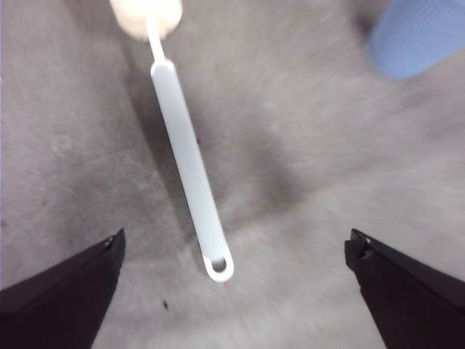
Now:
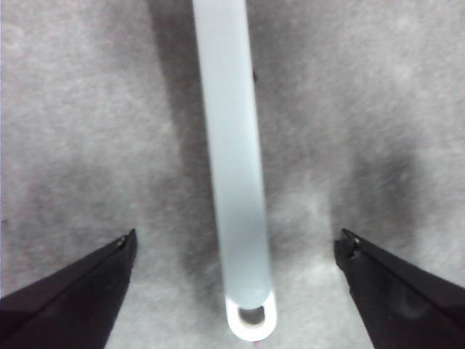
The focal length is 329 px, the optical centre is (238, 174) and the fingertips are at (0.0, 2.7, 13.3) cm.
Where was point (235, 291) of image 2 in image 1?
[208, 252]
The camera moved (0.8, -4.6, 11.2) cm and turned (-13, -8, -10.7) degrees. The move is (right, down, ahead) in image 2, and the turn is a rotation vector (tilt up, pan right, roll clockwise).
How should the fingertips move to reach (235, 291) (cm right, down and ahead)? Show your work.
Same point in image 1: (208, 252)
Lens distortion: small
Corrected for the turn = (208, 252) rotated by (13, 8, 10.7) degrees = (247, 174)
Disparity in y = 174 - 291 = -117 px
Pixels from centre = 174 - 174 = 0 px
Depth = (focal length * move down - pixels from centre * move ahead) / disparity = (329 * (-4.6) - 0 * 11.2) / (-117) = (-1513.4 - 0) / (-117) = -1513.4 / (-117) = 12.9 cm
Right of the camera = (x - centre x) * depth / focal length = (235 - 238) * 12.9 / 329 = -0.1 cm
Down from the camera = (y - centre y) * depth / focal length = (291 - 174) * 12.9 / 329 = 4.6 cm
Offset = (right, down, depth) - fingertips = (-0.1, 4.6, 12.9) - (0.0, 2.7, 13.3) = (-0.1, 1.9, -0.4) cm
Between the fingers? maybe
